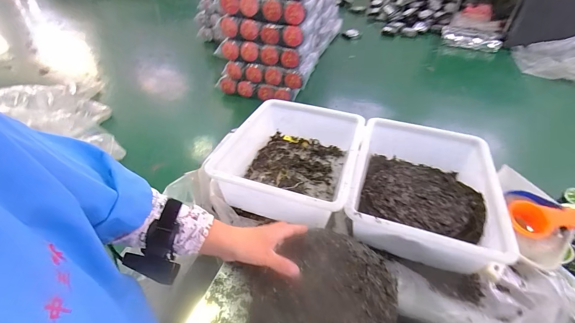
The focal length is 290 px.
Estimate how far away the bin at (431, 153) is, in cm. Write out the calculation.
Endpoints: (344, 208), (507, 208)
Real size: about 36.4 cm
Apparent size = 507 - 344 = 163 px
Depth = focal length * real size / apparent size = 290 * 36.4 / 163 = 64.8 cm
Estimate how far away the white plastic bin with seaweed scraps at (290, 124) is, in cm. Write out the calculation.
Endpoints: (204, 161), (349, 190)
Real size: about 35.6 cm
Apparent size = sqrt((349 - 204)^2 + (190 - 161)^2) = 148 px
Depth = focal length * real size / apparent size = 290 * 35.6 / 148 = 69.8 cm
